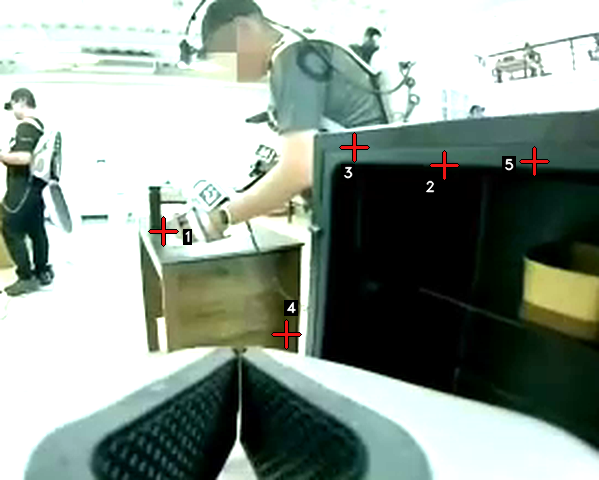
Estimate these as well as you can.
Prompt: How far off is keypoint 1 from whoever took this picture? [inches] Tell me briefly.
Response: Keypoint 1 lies at roughly 48.5 inches from the camera.

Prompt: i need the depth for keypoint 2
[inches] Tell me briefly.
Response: From where the picture was taken, keypoint 2 is about 9.7 inches away.

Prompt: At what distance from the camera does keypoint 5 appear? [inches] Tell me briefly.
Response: Looking through the camera, keypoint 5 is about 7.5 inches away.

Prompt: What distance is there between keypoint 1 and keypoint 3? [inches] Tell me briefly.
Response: The distance of keypoint 1 from keypoint 3 is about 42.7 inches.

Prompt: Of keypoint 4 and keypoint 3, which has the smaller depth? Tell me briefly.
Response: Between keypoint 4 and keypoint 3, the one more in the foreground is keypoint 3.

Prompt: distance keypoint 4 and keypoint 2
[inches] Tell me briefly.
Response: A string stretched from keypoint 4 to keypoint 2 would measure 41.0 inches.

